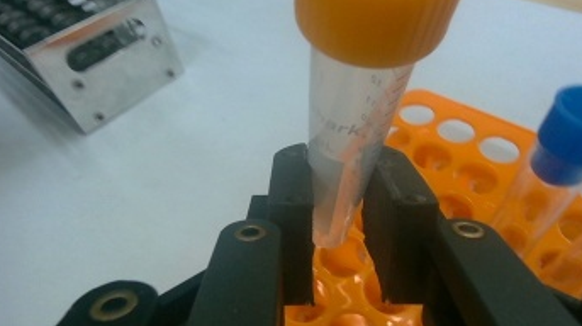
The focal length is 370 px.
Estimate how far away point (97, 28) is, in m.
0.266
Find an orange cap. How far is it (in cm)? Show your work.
Location: (374, 19)
Opposite edges: (297, 22), (448, 22)
Span in pixels = 448 - 297 = 151 px
Real span ≈ 2.2 cm
Distance from the camera = focal length × real span / span in pixels = 370 × 2.2 / 151 = 5.4 cm
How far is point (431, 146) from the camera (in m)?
0.179
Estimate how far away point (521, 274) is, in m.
0.061
